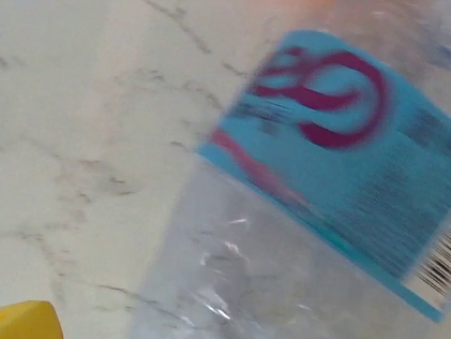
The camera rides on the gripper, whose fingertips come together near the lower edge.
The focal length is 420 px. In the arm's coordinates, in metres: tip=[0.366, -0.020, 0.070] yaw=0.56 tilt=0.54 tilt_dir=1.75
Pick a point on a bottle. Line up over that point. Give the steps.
Bottle: pixel (284, 314)
Where the gripper would land: (237, 273)
Gap right in the image ≈ 0.017 m
Gap up in the image ≈ -0.016 m
Image right, in the arm's axes = (cos(yaw), sin(yaw)) = (cos(0.56), sin(0.56)) = (0.847, 0.531)
Image up, in the arm's axes = (-sin(yaw), cos(yaw)) = (-0.531, 0.847)
Move = gap right × image right + gap up × image up = 0.017 × (0.847, 0.531) + (-0.016) × (-0.531, 0.847) = (0.023, -0.005) m
Target = tip + move = (0.366, -0.020) + (0.023, -0.005) = (0.389, -0.025) m
Distance to move = √(0.023² + (-0.005)²) = 0.024 m
Lined up before moving (within 0.02 m)? 0.024 ≥ 0.02, so no
